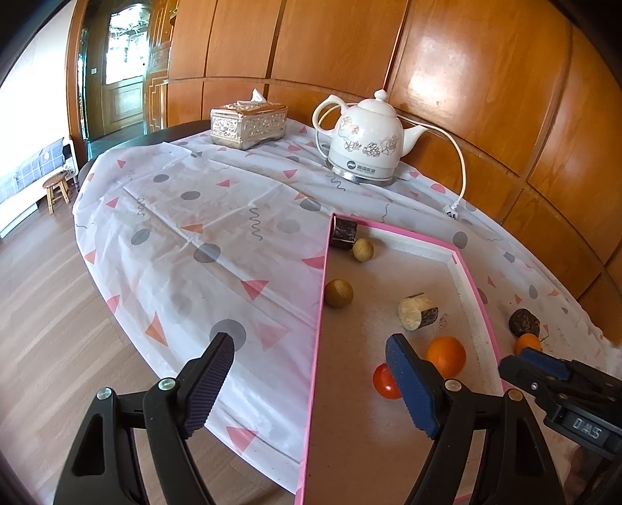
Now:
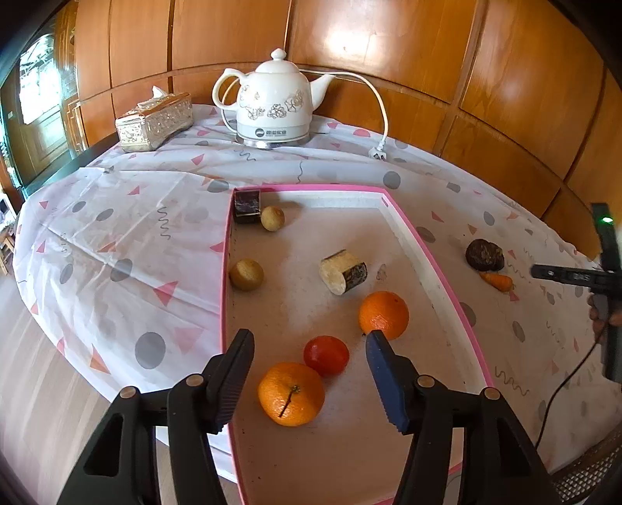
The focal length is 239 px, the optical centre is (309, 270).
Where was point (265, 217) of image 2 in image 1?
[359, 247]
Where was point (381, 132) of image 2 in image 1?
[456, 192]
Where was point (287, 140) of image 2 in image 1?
[374, 178]
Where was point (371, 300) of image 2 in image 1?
[440, 342]
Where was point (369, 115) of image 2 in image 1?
[447, 173]
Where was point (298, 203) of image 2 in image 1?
[383, 242]
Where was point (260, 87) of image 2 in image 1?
[360, 122]
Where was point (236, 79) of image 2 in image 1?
[336, 106]
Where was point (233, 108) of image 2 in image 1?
[329, 135]
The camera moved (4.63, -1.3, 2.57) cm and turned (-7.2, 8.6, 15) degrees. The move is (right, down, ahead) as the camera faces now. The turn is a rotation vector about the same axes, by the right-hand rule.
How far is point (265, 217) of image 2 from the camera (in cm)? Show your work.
Match in image 1: (359, 247)
Lens distortion: small
Corrected for the turn = (359, 247) rotated by (7.2, -8.6, -15) degrees = (312, 209)
Disparity in x = 312 - 265 = 47 px
Pixels from centre = 312 - 309 = 3 px
Depth = (focal length * move right - pixels from centre * move ahead) / disparity = (239 * 4.63 - 3 * 2.57) / 47 = (1106.57 - 7.71) / 47 = 1098.86 / 47 = 23.4 cm
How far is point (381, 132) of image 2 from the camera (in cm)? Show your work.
Match in image 1: (456, 192)
Lens distortion: too large to triangulate
Depth by eye ~ 45.4 cm
